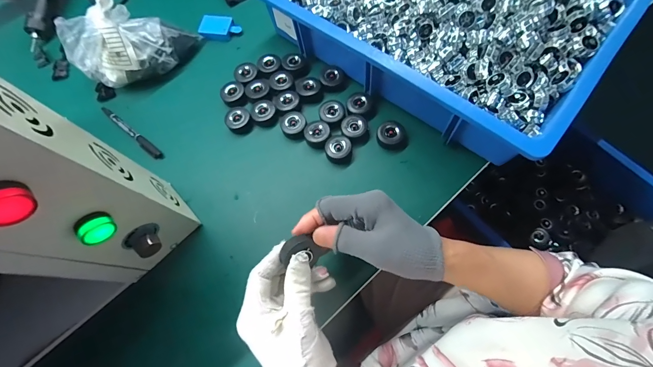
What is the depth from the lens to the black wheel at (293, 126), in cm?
44.8
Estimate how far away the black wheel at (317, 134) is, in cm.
44.1
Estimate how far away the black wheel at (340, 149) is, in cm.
43.3
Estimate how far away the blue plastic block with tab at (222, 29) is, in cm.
52.8
